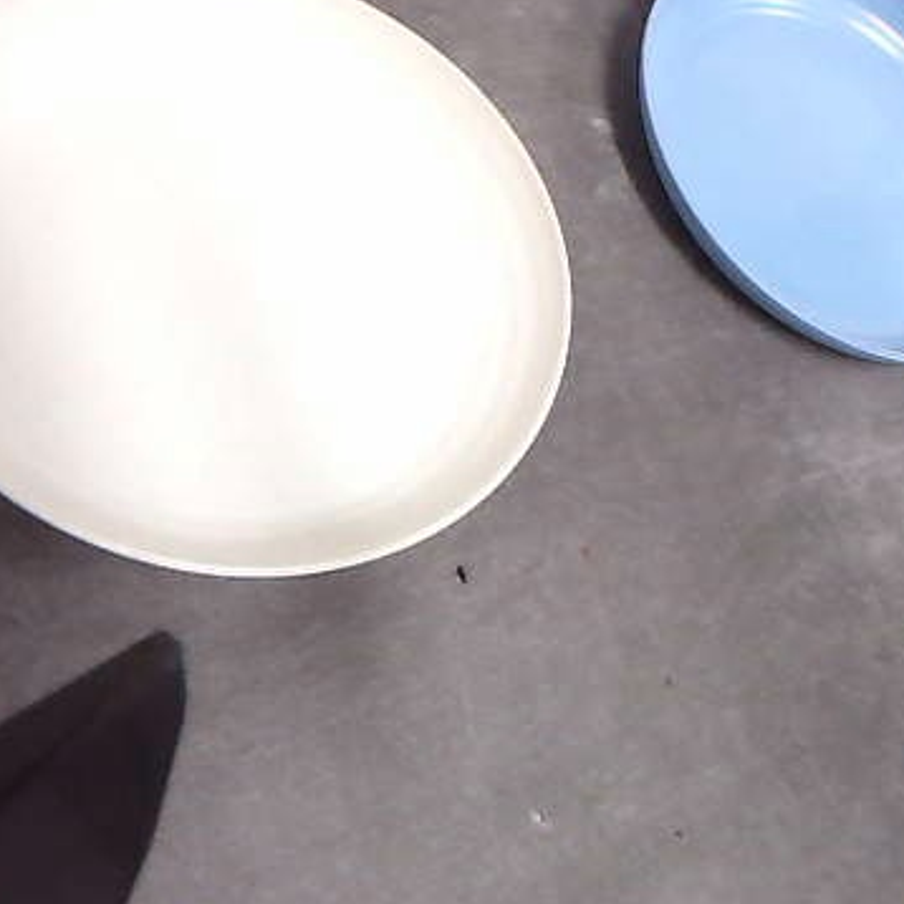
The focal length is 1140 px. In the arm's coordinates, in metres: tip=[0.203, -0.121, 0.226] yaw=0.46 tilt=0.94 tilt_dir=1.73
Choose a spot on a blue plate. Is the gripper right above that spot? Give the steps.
Blue plate: pixel (844, 147)
Where the gripper would land: (260, 882)
Gap right in the picture ≈ 0.206 m
Gap up in the picture ≈ 0.293 m
Picture right, in the arm's axes = (cos(yaw), sin(yaw)) = (cos(0.46), sin(0.46)) = (0.896, 0.444)
Picture up, in the arm's axes = (-sin(yaw), cos(yaw)) = (-0.444, 0.896)
Move = gap right × picture right + gap up × picture up = 0.206 × (0.896, 0.444) + 0.293 × (-0.444, 0.896) = (0.054, 0.354) m
Goal = tip + move = (0.203, -0.121) + (0.054, 0.354) = (0.257, 0.233) m
Length of the move = √(0.054² + 0.354²) = 0.358 m
Lined up (within 0.02 m)? 0.358 ≥ 0.02, so no
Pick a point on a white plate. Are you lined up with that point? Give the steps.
White plate: pixel (210, 256)
Where the gripper would land: (260, 882)
Gap right in the picture ≈ -0.039 m
Gap up in the picture ≈ 0.171 m
Picture right, in the arm's axes = (cos(yaw), sin(yaw)) = (cos(0.46), sin(0.46)) = (0.896, 0.444)
Picture up, in the arm's axes = (-sin(yaw), cos(yaw)) = (-0.444, 0.896)
Move = gap right × picture right + gap up × picture up = -0.039 × (0.896, 0.444) + 0.171 × (-0.444, 0.896) = (-0.111, 0.136) m
Goal = tip + move = (0.203, -0.121) + (-0.111, 0.136) = (0.092, 0.015) m
Length of the move = √((-0.111)² + 0.136²) = 0.176 m
Lined up (within 0.02 m)? 0.176 ≥ 0.02, so no
